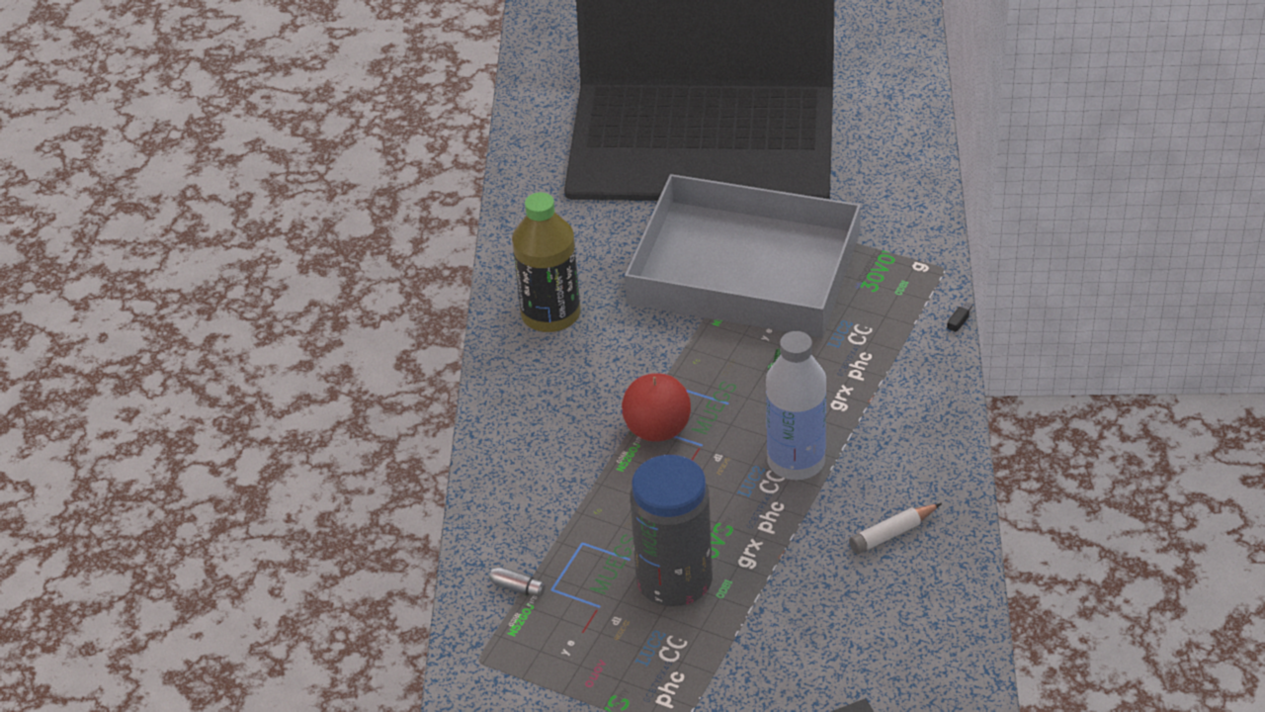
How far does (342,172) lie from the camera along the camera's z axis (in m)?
3.942

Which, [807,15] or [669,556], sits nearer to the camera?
[669,556]

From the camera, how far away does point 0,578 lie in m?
3.324

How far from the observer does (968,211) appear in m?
3.619

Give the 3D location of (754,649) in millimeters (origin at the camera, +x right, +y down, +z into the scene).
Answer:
(114, 273, 2152)

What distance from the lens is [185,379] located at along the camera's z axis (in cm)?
360.0

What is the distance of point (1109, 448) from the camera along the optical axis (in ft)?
11.145

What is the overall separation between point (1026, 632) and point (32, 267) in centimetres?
173.9

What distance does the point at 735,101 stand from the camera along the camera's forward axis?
2719 mm

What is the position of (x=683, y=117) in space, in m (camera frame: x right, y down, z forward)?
(0.060, -0.279, 2.703)

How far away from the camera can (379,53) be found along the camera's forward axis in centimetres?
417.8

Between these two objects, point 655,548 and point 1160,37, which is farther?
point 1160,37

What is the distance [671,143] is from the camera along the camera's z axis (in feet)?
8.751

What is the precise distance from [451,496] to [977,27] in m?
1.444

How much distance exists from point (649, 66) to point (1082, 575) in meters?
1.016

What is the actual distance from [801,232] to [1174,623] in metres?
0.959

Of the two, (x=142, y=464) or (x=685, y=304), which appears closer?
(x=685, y=304)
